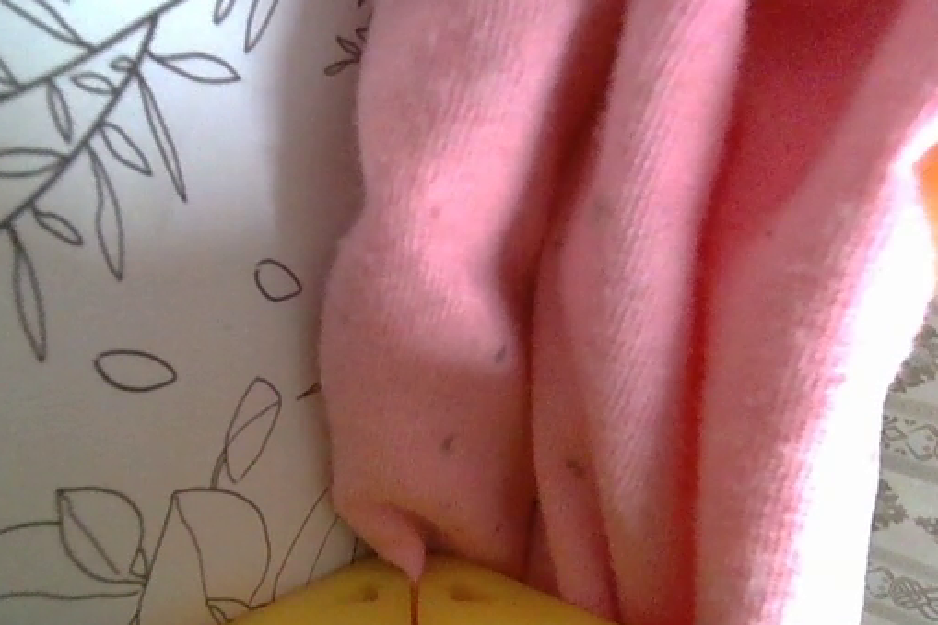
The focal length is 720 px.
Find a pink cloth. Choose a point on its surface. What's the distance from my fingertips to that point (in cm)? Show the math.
Where the fingertips would meet: pixel (412, 588), depth: about 9.4 cm
Pink cloth: pixel (540, 253), depth: about 7.4 cm
Forward = object depth - fingertip depth = 7.4 - 9.4 = -2.0 cm
Right of the fingertips: about 1.3 cm
Down from the fingertips: about -4.2 cm
Distance = sqrt(forward^2 + right^2 + down^2) = sqrt((-2.0)^2 + 1.3^2 + (-4.2)^2) = 4.8 cm
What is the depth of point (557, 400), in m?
0.074
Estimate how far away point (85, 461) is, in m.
0.056
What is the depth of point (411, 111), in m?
0.063
